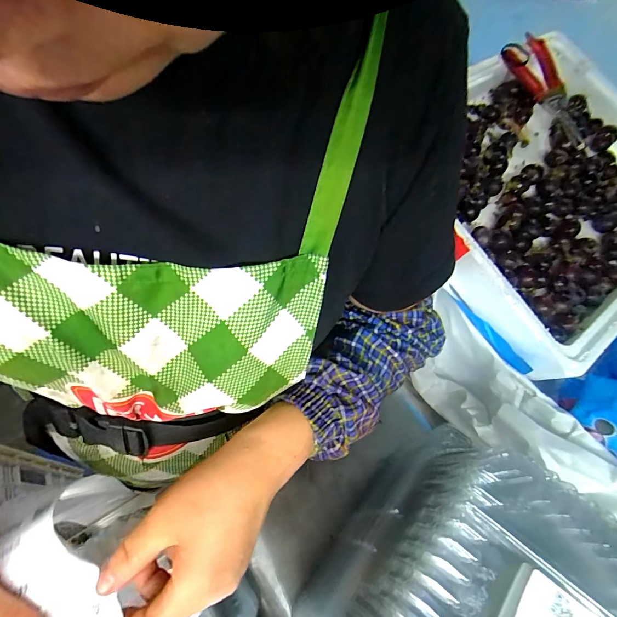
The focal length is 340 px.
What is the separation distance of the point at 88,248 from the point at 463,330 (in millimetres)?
397

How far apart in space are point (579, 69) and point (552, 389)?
0.476 m

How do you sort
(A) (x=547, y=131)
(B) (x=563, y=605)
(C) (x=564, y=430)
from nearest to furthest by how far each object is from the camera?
(B) (x=563, y=605) < (C) (x=564, y=430) < (A) (x=547, y=131)

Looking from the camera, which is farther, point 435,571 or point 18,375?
point 18,375

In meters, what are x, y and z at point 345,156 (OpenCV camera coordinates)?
(0.020, -0.084, 0.187)

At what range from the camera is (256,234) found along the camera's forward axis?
0.203 m

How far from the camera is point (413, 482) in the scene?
291mm

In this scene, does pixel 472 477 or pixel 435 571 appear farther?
pixel 472 477

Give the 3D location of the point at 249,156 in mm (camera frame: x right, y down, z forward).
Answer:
(-33, -85, 189)

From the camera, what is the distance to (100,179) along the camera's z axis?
0.170 metres

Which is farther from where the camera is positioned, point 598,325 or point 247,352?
point 598,325

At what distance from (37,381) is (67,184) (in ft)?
0.464

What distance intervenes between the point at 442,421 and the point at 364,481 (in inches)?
5.23

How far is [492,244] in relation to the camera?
409mm

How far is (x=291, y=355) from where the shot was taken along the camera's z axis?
0.240m

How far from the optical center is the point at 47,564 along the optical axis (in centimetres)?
22.0

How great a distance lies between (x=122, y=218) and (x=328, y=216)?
11.4 cm

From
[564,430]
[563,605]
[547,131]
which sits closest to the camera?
[563,605]

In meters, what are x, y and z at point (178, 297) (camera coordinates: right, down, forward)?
(-0.079, -0.006, 0.205)

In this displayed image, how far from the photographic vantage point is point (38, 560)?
0.219 m

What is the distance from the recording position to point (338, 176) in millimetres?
192

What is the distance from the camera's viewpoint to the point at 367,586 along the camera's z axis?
0.748ft

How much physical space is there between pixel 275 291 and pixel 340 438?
155 mm
